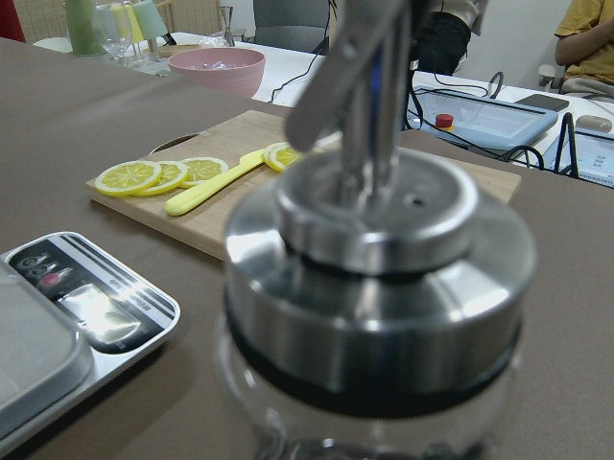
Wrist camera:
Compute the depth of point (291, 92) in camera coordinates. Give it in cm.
103 centimeters.
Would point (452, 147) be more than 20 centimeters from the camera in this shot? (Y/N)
Y.
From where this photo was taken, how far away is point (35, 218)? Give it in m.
0.38 meters.
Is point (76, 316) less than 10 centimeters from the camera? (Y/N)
N.
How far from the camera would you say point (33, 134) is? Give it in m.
0.54 meters.
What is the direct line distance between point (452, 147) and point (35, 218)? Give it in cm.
42 centimeters.
